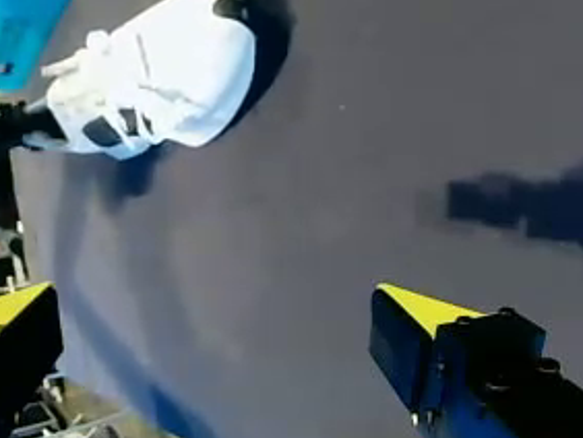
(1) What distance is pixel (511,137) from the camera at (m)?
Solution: 0.200 m
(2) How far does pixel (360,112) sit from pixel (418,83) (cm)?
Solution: 4.3 cm
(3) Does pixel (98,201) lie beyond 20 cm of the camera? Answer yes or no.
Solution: yes
